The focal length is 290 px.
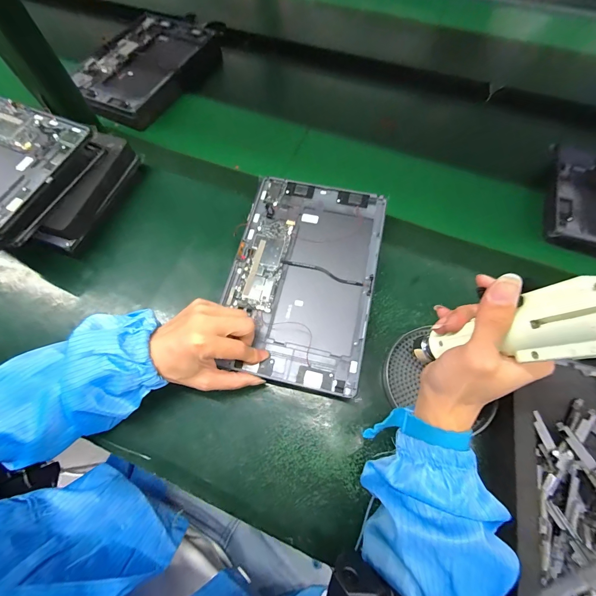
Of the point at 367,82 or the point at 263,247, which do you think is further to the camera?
the point at 367,82

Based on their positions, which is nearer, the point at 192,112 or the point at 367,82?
the point at 192,112

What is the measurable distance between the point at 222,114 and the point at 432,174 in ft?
1.190

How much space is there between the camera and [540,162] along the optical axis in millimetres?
436

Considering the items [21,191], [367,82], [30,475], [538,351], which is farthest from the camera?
[367,82]

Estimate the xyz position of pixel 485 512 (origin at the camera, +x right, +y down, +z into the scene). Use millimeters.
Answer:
(132, 150, 206)

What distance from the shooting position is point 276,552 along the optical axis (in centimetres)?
43.4

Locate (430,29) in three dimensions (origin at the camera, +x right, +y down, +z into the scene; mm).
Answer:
(280, -567, 620)

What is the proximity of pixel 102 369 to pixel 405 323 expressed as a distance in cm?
31.9

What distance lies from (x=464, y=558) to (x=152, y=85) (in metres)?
0.695

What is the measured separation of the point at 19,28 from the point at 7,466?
609 mm

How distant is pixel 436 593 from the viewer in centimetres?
20.2

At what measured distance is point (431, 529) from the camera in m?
0.206

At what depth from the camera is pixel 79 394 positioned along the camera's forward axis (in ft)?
0.861

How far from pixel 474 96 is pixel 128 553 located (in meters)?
0.784

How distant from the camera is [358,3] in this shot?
699 millimetres

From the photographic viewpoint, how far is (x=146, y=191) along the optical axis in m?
0.420

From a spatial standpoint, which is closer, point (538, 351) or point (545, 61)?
point (538, 351)

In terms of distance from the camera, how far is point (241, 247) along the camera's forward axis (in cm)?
35.7

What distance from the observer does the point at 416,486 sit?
0.222 metres

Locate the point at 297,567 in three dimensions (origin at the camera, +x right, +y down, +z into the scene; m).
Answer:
(-0.001, 0.389, 0.423)

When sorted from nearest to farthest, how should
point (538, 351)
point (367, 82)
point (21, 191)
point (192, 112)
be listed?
point (538, 351)
point (21, 191)
point (192, 112)
point (367, 82)

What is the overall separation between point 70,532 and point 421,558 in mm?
301
